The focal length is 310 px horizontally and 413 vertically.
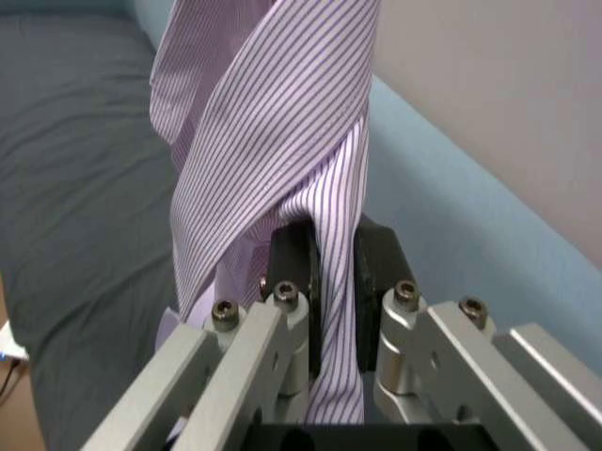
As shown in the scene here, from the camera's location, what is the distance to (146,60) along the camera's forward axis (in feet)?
4.080

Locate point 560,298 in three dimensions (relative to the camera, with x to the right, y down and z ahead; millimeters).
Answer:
(403, 82, 467)

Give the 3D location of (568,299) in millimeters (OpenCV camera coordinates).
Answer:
(412, 82, 463)

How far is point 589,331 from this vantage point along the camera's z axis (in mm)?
450

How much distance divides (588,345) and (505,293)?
112 millimetres

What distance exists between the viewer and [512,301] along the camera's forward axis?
496 millimetres

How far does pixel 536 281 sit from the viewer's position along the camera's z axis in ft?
1.584

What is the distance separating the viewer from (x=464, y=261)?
53.7cm

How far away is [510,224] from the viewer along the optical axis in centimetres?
51.4

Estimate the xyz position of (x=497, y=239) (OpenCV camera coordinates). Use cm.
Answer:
(33.7, 1.5, 51.5)

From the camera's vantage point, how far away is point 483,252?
0.521 meters

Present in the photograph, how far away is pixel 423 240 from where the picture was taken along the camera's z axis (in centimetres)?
58.4

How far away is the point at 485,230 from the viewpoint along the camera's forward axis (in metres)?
0.524

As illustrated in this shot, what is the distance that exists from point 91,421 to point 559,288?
77.3 cm
